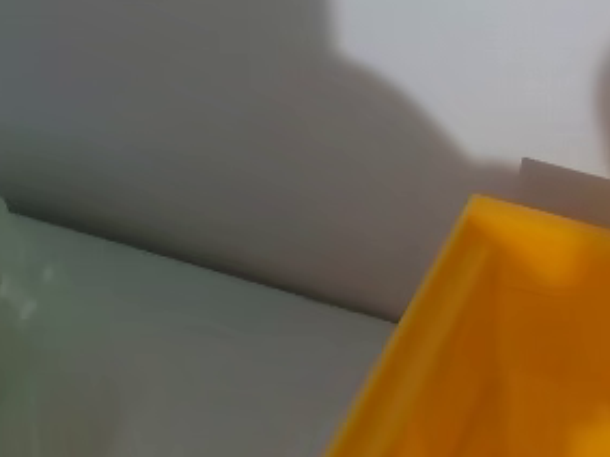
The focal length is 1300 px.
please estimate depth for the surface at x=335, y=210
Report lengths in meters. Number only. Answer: 0.470
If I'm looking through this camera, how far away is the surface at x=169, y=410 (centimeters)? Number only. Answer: 45.6
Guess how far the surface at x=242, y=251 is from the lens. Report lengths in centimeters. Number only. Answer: 50.7
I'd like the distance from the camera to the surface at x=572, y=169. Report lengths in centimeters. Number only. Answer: 40.8
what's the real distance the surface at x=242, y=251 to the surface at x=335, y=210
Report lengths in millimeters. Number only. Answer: 53
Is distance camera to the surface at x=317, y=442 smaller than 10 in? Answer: no
